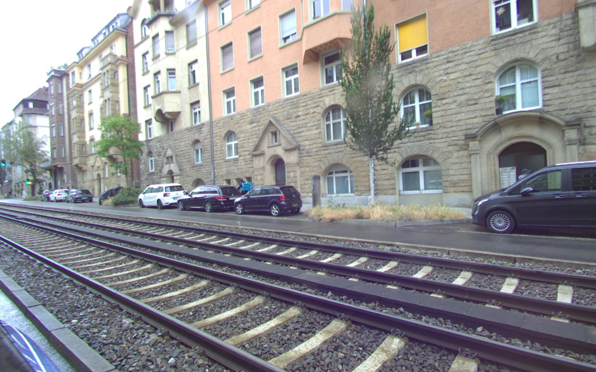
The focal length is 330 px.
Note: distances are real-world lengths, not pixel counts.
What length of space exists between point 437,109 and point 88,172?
45702 mm

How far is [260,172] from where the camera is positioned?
2235 cm

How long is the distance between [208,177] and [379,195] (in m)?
15.1

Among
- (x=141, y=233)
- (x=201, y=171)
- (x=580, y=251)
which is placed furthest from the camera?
(x=201, y=171)

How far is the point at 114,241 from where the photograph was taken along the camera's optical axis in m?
9.65

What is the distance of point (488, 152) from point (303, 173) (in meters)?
9.90

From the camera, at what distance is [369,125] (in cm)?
1255

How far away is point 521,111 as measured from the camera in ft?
41.6

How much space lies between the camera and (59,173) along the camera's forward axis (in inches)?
2089

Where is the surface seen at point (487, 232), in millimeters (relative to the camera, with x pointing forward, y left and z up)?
(9481, -5393, -1291)

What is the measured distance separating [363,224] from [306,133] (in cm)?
915

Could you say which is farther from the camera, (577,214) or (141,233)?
(141,233)

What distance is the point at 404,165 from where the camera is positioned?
16778 mm

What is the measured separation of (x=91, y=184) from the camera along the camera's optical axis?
145 ft

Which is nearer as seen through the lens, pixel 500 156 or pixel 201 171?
pixel 500 156

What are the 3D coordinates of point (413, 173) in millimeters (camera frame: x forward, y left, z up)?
(16472, -5691, 588)

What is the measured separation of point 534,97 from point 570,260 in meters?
7.48

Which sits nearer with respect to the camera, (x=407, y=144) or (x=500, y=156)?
(x=500, y=156)

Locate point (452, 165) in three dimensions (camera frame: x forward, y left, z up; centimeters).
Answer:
(1467, -680, 87)

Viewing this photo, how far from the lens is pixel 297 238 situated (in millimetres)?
9039

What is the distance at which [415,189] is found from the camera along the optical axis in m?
16.3

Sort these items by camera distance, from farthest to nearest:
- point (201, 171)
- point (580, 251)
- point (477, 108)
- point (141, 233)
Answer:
point (201, 171) > point (477, 108) > point (141, 233) > point (580, 251)

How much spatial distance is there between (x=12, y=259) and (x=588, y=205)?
13542mm
